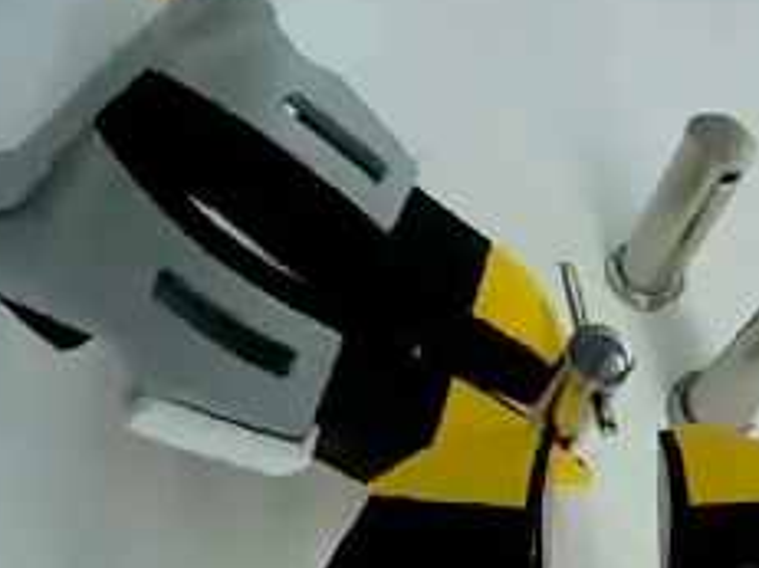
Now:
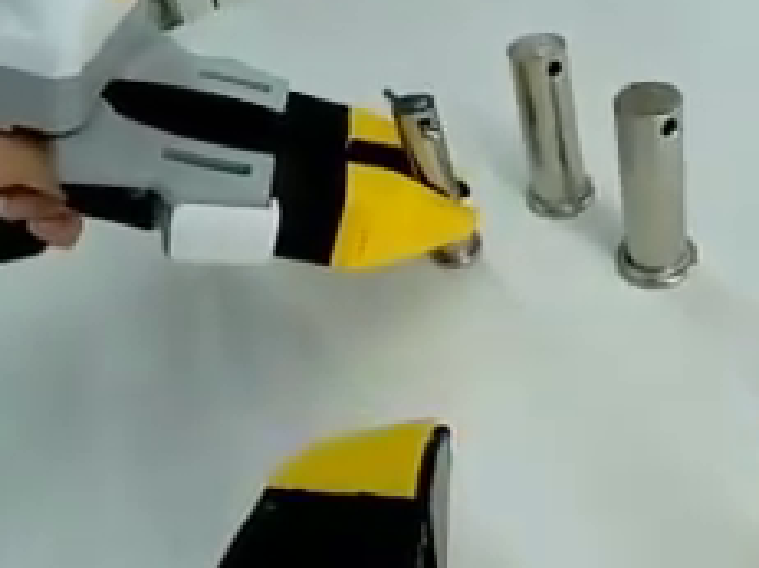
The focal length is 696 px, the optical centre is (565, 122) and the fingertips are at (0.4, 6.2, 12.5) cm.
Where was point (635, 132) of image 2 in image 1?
out of view
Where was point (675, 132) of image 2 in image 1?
out of view
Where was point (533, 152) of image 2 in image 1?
[650, 229]
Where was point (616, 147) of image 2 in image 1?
out of view
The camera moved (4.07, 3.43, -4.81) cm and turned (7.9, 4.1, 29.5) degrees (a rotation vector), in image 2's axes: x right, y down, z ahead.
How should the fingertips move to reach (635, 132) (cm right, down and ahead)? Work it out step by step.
In image 1: out of view, so can't triangulate
Depth by eye ≈ 19.2 cm
Right of the camera = (x - centre x) × depth / focal length = (635 - 565) × 19.2 / 696 = 1.9 cm
Down from the camera = (y - centre y) × depth / focal length = (132 - 122) × 19.2 / 696 = 0.3 cm
From the fingertips = (right, down, depth) - fingertips = (1.9, 0.3, 19.2) - (0.4, 6.2, 12.5) = (1.5, -5.9, 6.7) cm
Between the fingers? no
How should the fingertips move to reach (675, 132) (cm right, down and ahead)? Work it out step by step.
In image 1: out of view, so can't triangulate
Depth by eye ≈ 19.1 cm
Right of the camera = (x - centre x) × depth / focal length = (675 - 565) × 19.1 / 696 = 3.0 cm
Down from the camera = (y - centre y) × depth / focal length = (132 - 122) × 19.1 / 696 = 0.3 cm
From the fingertips = (right, down, depth) - fingertips = (3.0, 0.3, 19.1) - (0.4, 6.2, 12.5) = (2.6, -5.9, 6.6) cm
Between the fingers? no
